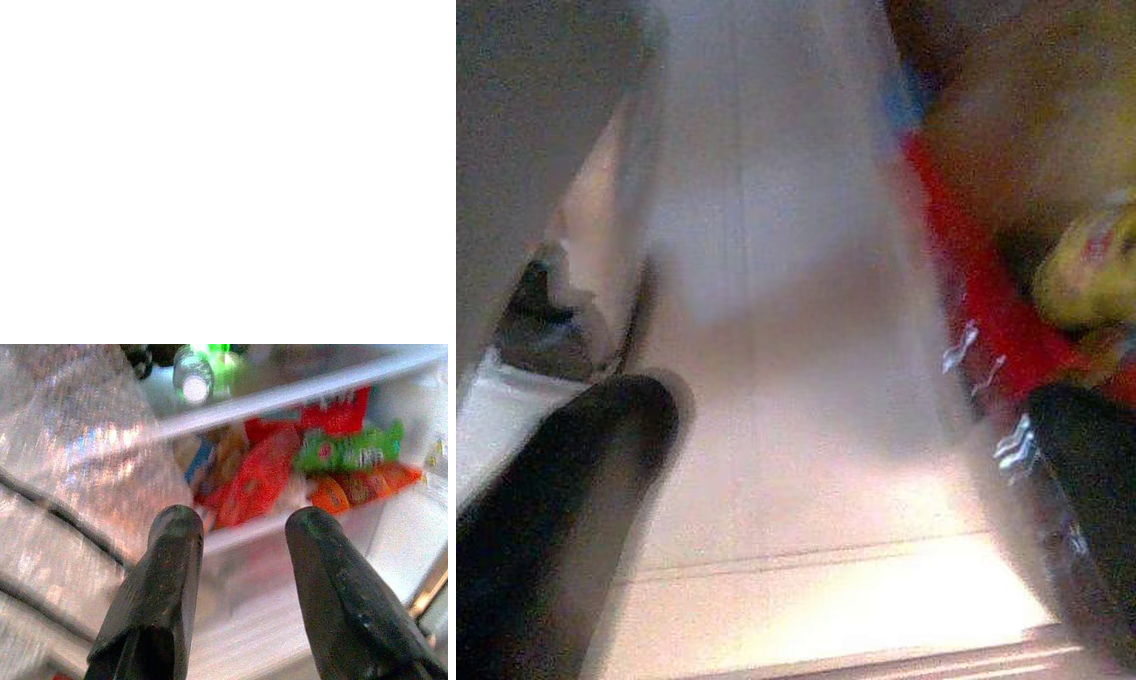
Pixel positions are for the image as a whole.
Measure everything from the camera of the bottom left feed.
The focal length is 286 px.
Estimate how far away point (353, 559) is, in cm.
6.9
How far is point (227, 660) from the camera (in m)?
0.614
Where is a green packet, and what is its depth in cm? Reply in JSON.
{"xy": [346, 453], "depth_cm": 49.1}
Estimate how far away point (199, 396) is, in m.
0.375
